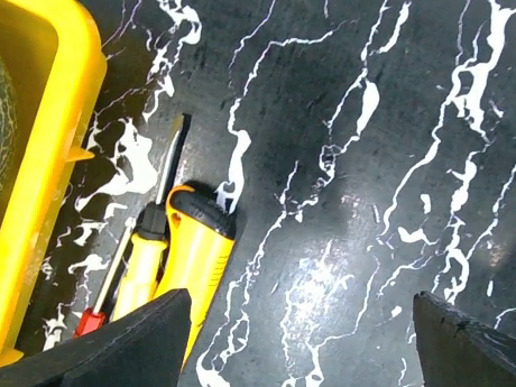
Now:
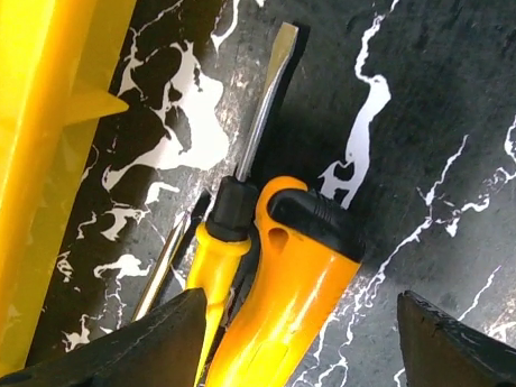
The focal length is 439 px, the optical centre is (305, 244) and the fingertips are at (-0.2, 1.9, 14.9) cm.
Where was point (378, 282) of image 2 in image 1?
[260, 256]
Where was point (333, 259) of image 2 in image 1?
[217, 239]
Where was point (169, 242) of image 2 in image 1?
[120, 243]
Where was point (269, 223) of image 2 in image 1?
[171, 210]
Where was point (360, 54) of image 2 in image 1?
[230, 119]
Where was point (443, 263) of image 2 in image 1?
[298, 240]
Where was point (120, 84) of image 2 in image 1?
[87, 143]
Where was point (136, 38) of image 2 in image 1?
[97, 117]
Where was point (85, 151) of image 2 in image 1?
[64, 187]
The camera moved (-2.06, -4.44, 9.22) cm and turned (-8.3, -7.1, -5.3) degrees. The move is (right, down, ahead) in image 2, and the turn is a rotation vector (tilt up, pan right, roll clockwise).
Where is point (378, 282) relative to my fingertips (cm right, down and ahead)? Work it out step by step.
In image 1: (260, 256)
Lens distortion: small
Corrected for the turn = (260, 256) rotated by (8.3, 7.1, 5.3) degrees = (316, 191)
Parallax in y = 191 - 282 = -91 px
Pixels from centre = 191 - 244 = -53 px
Depth = (focal length * move down - pixels from centre * move ahead) / parallax = (439 * (-4.44) - (-53) * 9.22) / (-91) = (-1949.16 - (-488.66)) / (-91) = -1460.5 / (-91) = 16.0 cm
Right of the camera = (x - centre x) * depth / focal length = (378 - 305) * 16.0 / 439 = 2.7 cm
Down from the camera = (y - centre y) * depth / focal length = (282 - 244) * 16.0 / 439 = 1.4 cm
Offset = (right, down, depth) - fingertips = (2.7, 1.4, 16.0) - (-0.2, 1.9, 14.9) = (2.9, -0.5, 1.1) cm
Is that point where the fingertips would close? maybe
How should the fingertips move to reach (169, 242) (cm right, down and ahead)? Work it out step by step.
In image 1: (120, 243)
Lens distortion: small
Corrected for the turn = (120, 243) rotated by (8.3, 7.1, 5.3) degrees = (183, 166)
Parallax in y = 166 - 242 = -76 px
Pixels from centre = 166 - 244 = -78 px
Depth = (focal length * move down - pixels from centre * move ahead) / parallax = (439 * (-4.44) - (-78) * 9.22) / (-76) = (-1949.16 - (-719.16)) / (-76) = -1230 / (-76) = 16.2 cm
Right of the camera = (x - centre x) * depth / focal length = (169 - 305) * 16.2 / 439 = -5.0 cm
Down from the camera = (y - centre y) * depth / focal length = (242 - 244) * 16.2 / 439 = -0.1 cm
Offset = (right, down, depth) - fingertips = (-5.0, -0.1, 16.2) - (-0.2, 1.9, 14.9) = (-4.8, -2.0, 1.3) cm
Is that point where the fingertips would close? no
